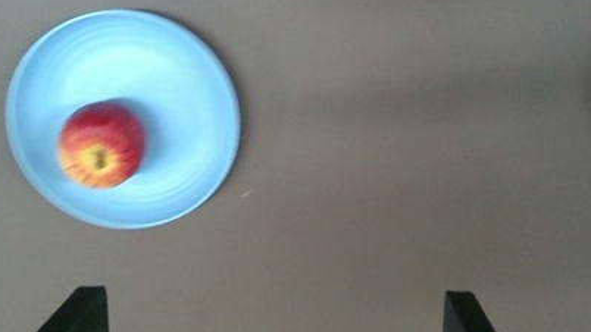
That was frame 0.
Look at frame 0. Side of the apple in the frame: left.
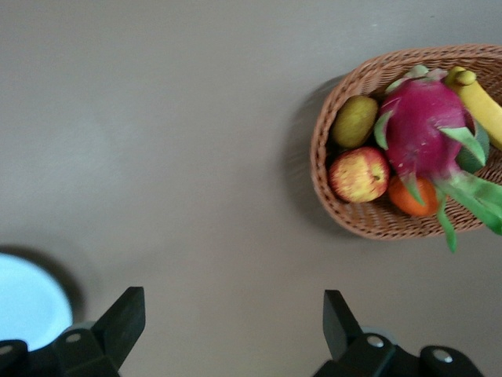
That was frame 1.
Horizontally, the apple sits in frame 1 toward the right.
